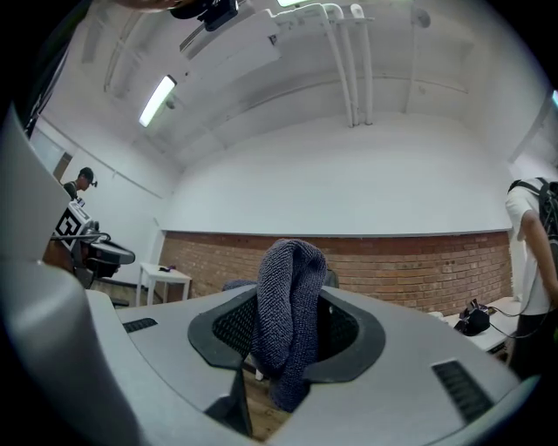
closest to cam between point <240, 198> and the cloth at <288, 323>?
[A] point <240, 198> [B] the cloth at <288, 323>
B

closest to cam between point <322, 217> and point <260, 138>?
[A] point <260, 138> [B] point <322, 217>
B

closest to cam between point <284, 165> and point <177, 268>?
[A] point <177, 268> [B] point <284, 165>
B

